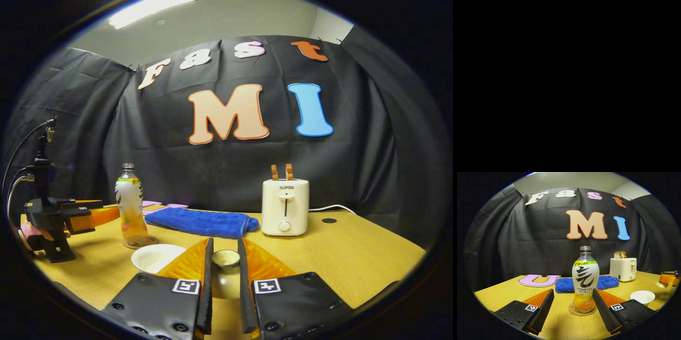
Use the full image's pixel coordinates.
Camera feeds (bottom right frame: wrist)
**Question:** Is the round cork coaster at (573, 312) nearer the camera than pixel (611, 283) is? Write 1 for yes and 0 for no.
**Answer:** 1

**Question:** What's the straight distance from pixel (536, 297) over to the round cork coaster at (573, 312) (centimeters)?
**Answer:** Approximately 15.4cm.

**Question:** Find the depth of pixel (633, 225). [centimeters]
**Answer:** Pixel (633, 225) sits about 61.3cm away.

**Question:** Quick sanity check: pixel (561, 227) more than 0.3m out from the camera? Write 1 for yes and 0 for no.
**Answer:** 1

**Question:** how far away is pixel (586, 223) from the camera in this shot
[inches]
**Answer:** Looks like 25.8in.

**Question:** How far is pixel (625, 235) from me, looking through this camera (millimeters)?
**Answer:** I'd estimate 633mm.

